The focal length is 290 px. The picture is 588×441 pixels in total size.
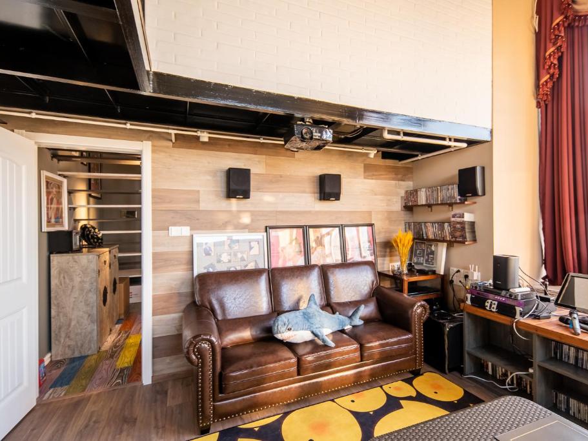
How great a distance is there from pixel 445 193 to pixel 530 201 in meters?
0.81

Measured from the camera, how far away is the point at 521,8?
2869mm

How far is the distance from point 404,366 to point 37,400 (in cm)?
312

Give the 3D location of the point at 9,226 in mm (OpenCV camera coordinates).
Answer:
(-2019, 46, 2139)

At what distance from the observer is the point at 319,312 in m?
2.58

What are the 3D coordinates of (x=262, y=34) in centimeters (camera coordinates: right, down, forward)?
(-24, -141, 221)

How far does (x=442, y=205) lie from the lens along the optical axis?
11.1ft

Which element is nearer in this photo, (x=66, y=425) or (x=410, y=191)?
(x=66, y=425)

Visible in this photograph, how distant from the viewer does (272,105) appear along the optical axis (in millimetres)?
2225

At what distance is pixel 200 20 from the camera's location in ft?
6.75

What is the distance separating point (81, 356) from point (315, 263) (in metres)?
2.75

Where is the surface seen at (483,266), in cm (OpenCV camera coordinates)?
(195, 47, 290)

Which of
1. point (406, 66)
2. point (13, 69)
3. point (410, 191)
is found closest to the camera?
point (13, 69)

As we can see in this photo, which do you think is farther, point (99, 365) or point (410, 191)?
point (410, 191)

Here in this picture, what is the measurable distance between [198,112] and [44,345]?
2888 millimetres

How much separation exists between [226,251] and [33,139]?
1832 millimetres

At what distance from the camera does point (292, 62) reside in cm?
229

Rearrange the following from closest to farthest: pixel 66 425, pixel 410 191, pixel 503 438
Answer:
pixel 503 438 < pixel 66 425 < pixel 410 191

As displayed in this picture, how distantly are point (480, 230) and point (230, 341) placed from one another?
8.81 ft

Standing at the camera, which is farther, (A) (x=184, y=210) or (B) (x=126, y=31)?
(A) (x=184, y=210)

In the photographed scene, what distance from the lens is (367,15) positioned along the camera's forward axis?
8.28 ft

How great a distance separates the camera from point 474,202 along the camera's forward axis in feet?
9.80

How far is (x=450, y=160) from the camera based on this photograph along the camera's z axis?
3312 millimetres
